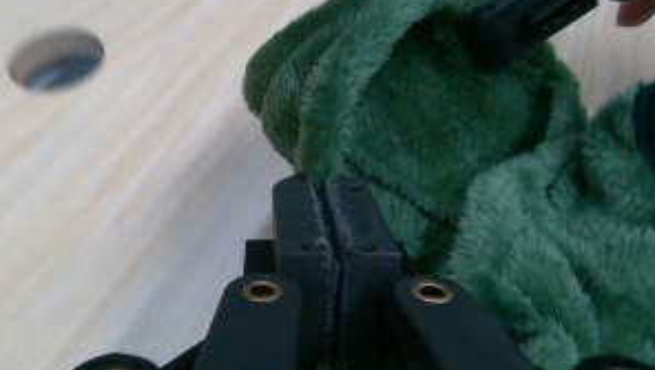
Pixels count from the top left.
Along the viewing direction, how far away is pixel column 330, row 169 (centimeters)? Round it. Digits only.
11
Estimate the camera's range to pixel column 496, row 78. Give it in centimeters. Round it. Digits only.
17
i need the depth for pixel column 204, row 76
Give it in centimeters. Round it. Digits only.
25
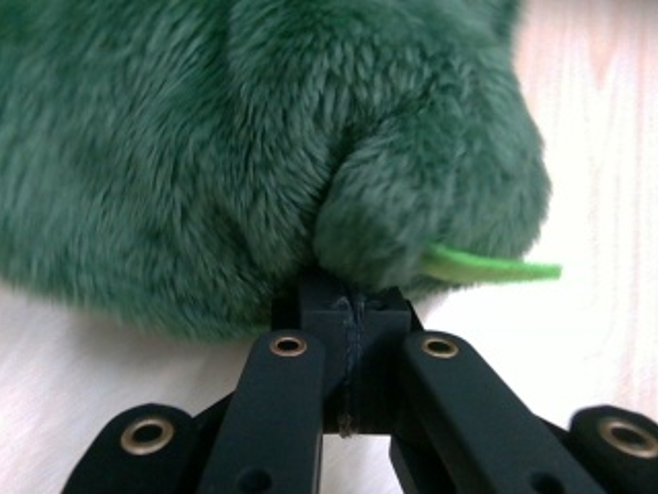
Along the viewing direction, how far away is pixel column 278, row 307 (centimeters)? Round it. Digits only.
9
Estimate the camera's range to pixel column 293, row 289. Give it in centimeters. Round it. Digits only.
9
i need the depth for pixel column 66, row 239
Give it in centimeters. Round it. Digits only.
8
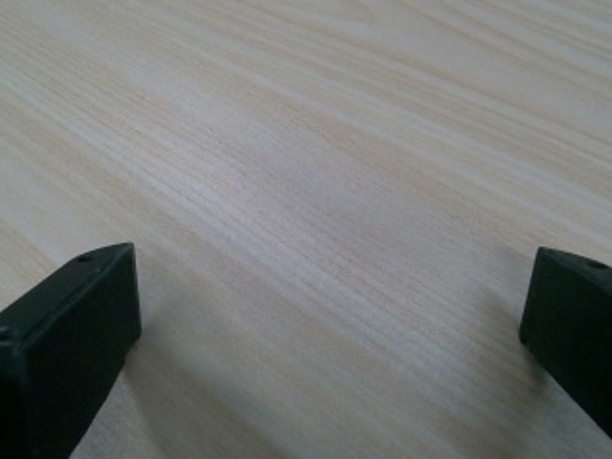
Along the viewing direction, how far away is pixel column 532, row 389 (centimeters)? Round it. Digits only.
10
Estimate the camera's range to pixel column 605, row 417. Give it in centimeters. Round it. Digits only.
7
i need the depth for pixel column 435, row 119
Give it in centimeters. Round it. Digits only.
13
